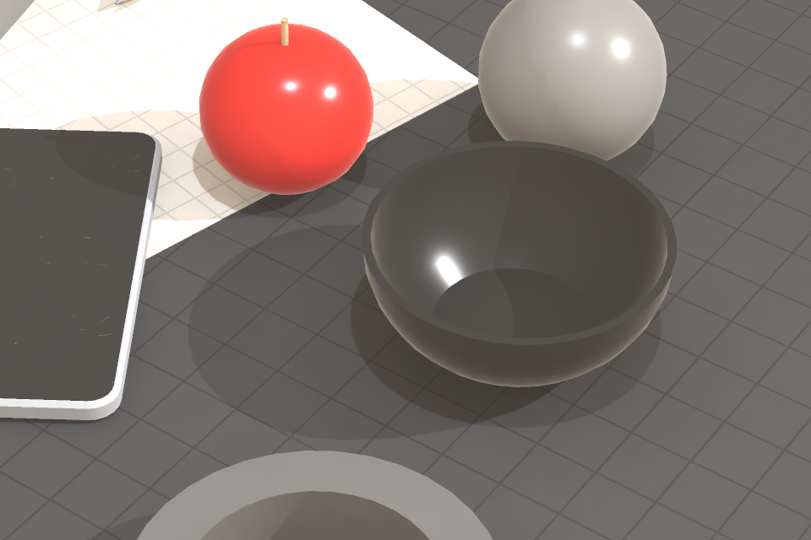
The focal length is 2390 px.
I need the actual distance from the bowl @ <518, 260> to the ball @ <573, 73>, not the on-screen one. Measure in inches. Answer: 2.6
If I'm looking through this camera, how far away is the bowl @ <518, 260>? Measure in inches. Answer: 31.9
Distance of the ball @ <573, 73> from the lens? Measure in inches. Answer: 32.0
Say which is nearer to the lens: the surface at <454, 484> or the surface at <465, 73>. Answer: surface at <454, 484>
